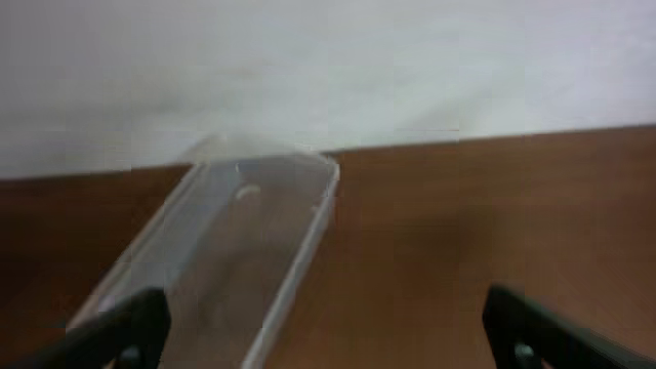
The white wall at (x=328, y=62) is it farther from camera than the surface at (x=526, y=187)?
Answer: no
Which has the larger distance to the camera, the surface at (x=260, y=41) or the surface at (x=228, y=127)?
Answer: I'd go with the surface at (x=228, y=127).
what depth is the surface at (x=439, y=37) at
Answer: Approximately 0.438 m.
Which is at a greater distance from the camera, the surface at (x=605, y=289) or the surface at (x=610, y=91)?
Answer: The farther one is the surface at (x=610, y=91).
